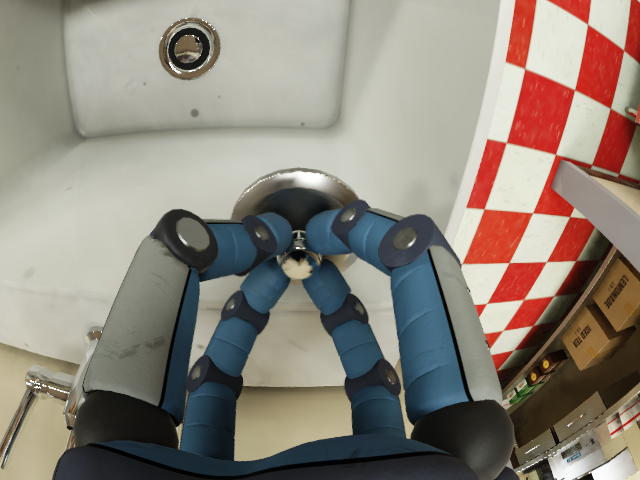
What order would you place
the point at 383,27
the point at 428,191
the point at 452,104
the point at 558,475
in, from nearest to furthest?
the point at 452,104 → the point at 428,191 → the point at 383,27 → the point at 558,475

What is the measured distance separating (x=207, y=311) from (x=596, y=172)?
170.5 centimetres

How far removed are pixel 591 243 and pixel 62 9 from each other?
7.770 ft

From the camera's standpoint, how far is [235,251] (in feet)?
0.293

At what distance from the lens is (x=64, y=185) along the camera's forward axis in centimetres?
27.5

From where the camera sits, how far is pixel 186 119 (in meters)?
0.399

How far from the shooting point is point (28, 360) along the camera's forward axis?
0.734 feet

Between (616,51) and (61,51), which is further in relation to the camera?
(616,51)

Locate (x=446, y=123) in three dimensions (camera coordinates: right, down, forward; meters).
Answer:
(0.070, -0.064, 0.153)

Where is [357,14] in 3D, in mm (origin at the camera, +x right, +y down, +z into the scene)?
(44, -266, 298)

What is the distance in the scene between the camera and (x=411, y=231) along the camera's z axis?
78 millimetres

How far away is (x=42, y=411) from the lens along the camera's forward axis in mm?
186

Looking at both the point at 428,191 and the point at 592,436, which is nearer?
the point at 428,191

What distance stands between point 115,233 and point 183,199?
71mm

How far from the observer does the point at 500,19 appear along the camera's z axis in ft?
0.311

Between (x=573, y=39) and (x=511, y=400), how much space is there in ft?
7.941

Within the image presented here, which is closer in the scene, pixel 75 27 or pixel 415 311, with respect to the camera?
pixel 415 311

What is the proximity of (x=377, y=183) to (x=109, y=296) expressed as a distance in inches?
9.18

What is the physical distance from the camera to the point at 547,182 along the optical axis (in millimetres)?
1128

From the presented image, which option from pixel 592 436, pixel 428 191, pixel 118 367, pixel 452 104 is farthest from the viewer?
pixel 592 436

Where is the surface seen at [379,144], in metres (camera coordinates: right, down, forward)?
(0.053, -0.085, 0.263)

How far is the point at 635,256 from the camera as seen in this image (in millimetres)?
682

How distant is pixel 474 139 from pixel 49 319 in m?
0.331
